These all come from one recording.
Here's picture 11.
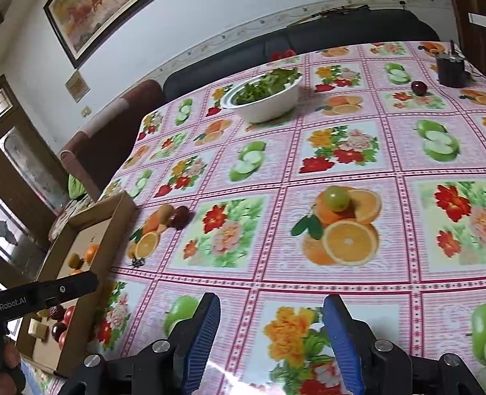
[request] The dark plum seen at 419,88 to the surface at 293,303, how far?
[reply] 371 millimeters
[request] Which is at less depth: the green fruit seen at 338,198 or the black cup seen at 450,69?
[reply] the green fruit
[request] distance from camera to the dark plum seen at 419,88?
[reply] 288 millimeters
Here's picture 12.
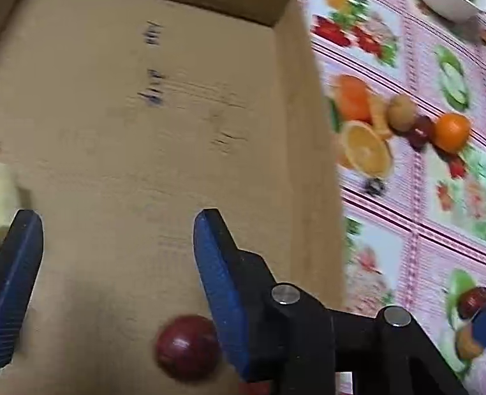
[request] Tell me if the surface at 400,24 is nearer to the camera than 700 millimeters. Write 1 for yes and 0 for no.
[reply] 1
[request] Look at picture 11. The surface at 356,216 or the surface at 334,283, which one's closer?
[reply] the surface at 334,283
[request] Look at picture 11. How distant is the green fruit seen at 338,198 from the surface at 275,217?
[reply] 64 millimeters
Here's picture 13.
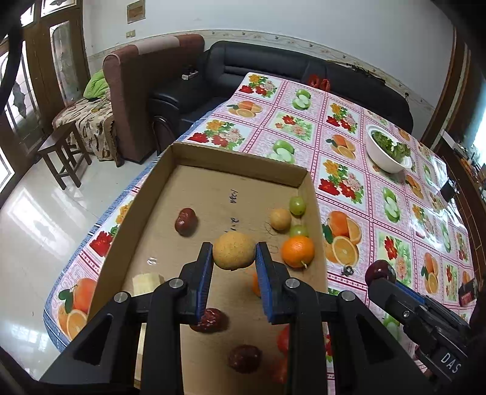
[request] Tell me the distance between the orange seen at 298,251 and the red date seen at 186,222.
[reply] 122 millimeters
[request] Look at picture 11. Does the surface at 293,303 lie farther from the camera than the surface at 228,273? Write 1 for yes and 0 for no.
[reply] 0
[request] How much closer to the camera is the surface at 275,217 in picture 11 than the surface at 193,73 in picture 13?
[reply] 1016 millimeters
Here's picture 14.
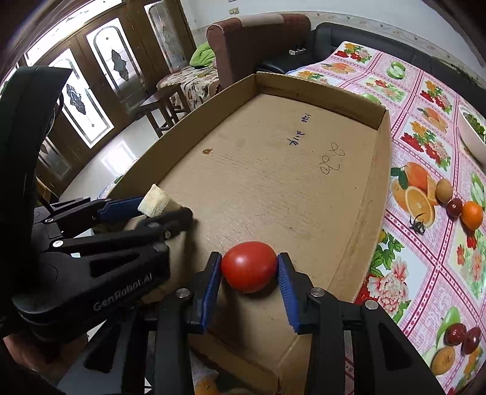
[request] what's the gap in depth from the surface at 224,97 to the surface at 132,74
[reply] 1553 millimeters
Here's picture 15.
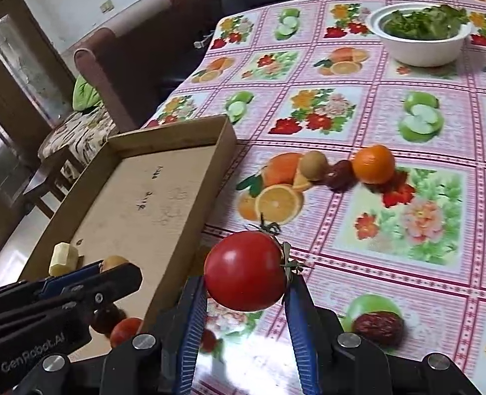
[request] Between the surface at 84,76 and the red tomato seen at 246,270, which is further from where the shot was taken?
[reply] the surface at 84,76
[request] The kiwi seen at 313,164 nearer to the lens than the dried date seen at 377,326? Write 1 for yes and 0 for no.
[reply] 0
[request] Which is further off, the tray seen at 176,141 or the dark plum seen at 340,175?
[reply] the tray
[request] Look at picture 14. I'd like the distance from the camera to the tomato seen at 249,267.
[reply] 103 millimeters
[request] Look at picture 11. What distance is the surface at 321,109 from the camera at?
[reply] 365 millimeters
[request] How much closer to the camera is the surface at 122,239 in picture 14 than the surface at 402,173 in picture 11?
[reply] 128 millimeters
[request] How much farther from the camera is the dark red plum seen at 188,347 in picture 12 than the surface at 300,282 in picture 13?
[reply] 77 millimeters
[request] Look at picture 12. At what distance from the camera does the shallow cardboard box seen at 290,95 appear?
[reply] 254 millimeters
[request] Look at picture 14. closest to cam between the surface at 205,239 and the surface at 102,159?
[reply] the surface at 205,239
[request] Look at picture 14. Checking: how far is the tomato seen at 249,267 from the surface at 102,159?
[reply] 2842 millimeters
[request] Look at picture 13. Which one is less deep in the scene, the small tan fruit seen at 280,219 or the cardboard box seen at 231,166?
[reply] the small tan fruit
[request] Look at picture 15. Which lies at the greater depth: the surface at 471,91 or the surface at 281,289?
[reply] the surface at 471,91
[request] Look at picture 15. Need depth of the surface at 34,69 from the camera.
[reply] 2457 millimeters
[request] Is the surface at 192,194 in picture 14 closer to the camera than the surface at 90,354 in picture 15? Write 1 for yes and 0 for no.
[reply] 1
